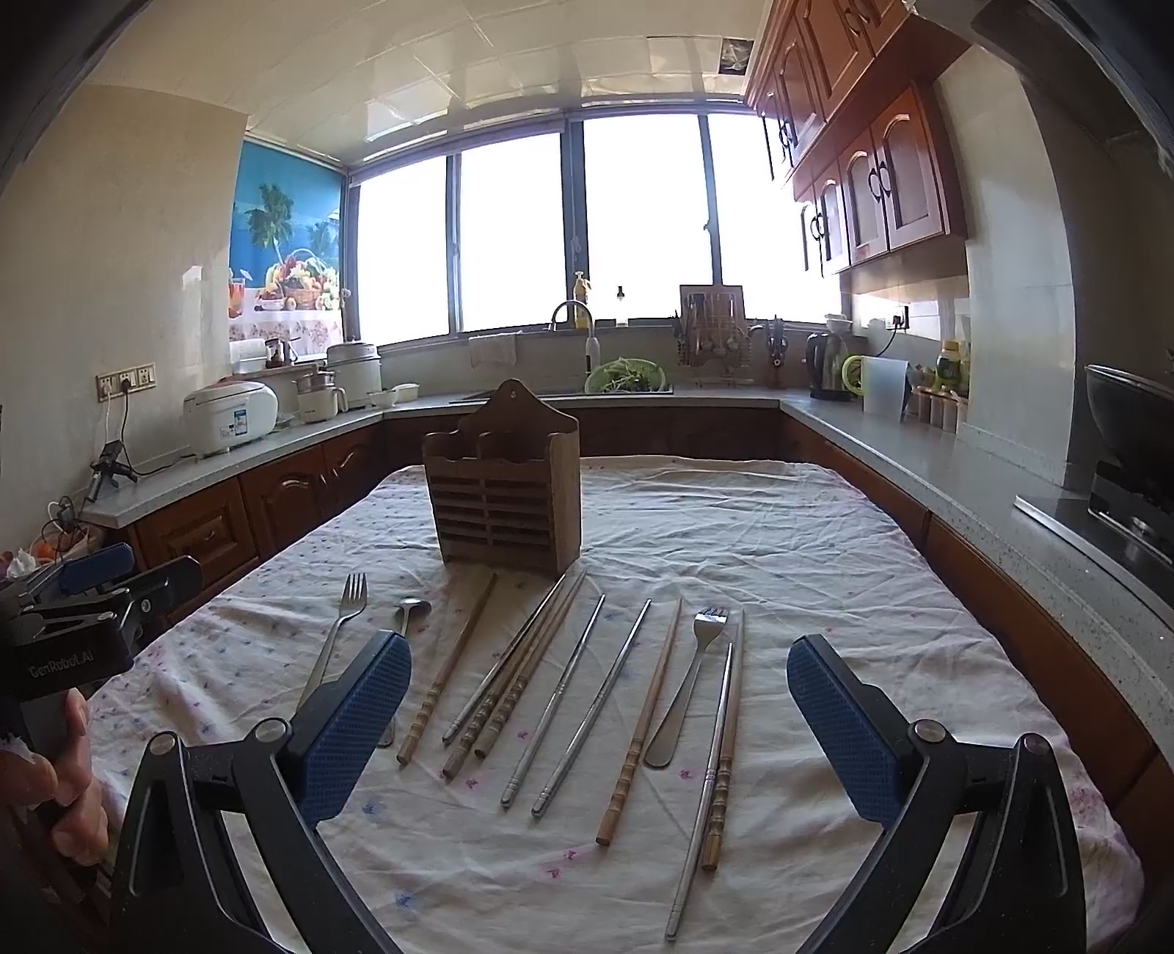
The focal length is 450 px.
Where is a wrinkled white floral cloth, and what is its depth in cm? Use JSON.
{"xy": [784, 541], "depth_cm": 47.9}
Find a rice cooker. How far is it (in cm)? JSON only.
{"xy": [238, 412], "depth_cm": 107.6}
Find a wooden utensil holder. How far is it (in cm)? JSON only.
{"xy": [503, 478], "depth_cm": 41.4}
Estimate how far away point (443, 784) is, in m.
0.20
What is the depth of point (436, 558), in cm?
48.1
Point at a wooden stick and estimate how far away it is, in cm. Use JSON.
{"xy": [621, 789], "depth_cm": 20.2}
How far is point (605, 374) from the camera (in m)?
1.71
